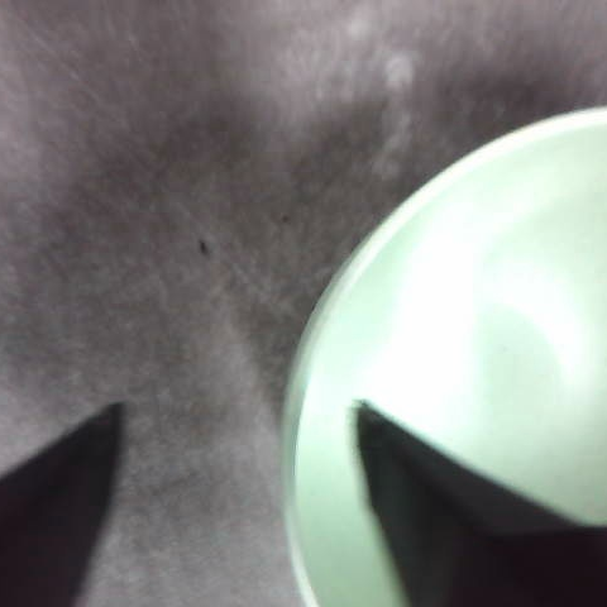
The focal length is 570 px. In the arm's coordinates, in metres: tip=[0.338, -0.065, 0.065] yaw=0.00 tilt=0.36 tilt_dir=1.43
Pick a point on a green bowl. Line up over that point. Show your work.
Green bowl: at (478, 319)
Going straight down, the gripper lands at: (230, 385)
Error right in the image ~ 0.080 m
Error up in the image ~ 0.022 m
Image right, in the arm's axes = (cos(yaw), sin(yaw)) = (cos(0.00), sin(0.00)) = (1.000, 0.000)
Image up, in the arm's axes = (-sin(yaw), cos(yaw)) = (0.000, 1.000)
Move = error right * image right + error up * image up = 0.080 * (1.000, 0.000) + 0.022 * (0.000, 1.000) = (0.080, 0.022) m
Target = tip + move = (0.338, -0.065) + (0.080, 0.022) = (0.418, -0.043) m
Length of the move = sqrt(0.080**2 + 0.022**2) = 0.083 m
Lined up to begin with (within 0.02 m)? 0.083 >= 0.02, so no
